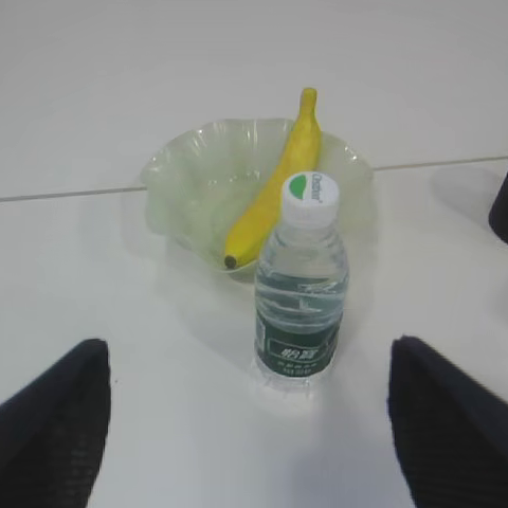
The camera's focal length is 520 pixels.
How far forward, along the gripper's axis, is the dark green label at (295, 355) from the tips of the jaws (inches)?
7.7 inches

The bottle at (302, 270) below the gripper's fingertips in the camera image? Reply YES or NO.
NO

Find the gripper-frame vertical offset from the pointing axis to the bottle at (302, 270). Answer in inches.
down 2.1 inches

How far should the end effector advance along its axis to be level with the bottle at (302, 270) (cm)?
17.5 centimeters

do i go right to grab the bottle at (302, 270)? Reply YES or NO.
YES

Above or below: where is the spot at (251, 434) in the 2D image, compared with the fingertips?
below

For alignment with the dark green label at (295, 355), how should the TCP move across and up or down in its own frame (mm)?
right 33 millimeters / down 125 millimeters

